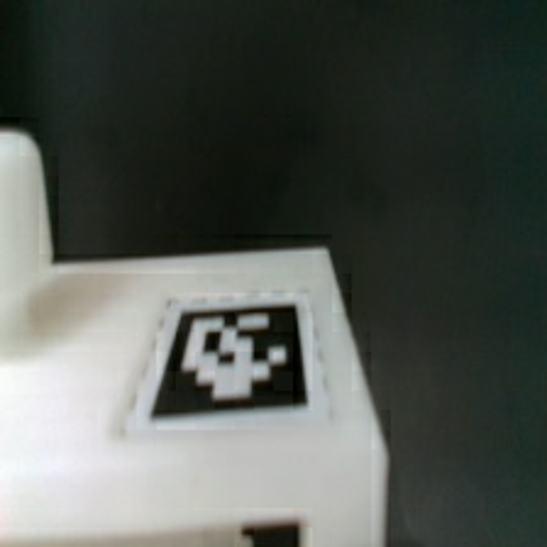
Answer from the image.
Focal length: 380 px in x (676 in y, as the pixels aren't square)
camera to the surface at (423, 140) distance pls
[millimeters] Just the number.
133
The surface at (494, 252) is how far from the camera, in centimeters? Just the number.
14.1
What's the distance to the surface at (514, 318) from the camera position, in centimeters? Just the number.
14.6
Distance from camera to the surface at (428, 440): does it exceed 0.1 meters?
yes
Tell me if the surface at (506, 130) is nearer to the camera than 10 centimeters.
no
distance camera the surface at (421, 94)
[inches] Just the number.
5.1
